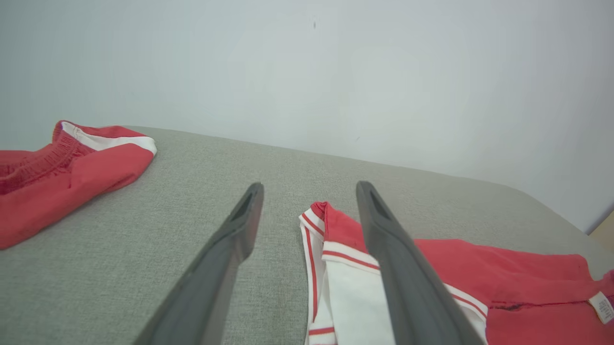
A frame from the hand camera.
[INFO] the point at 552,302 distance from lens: 235 millimeters
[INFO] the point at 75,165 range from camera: 238 millimeters
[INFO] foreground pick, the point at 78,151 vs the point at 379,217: The point at 379,217
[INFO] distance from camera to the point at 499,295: 224 millimeters
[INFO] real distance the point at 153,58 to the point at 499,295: 742 millimeters
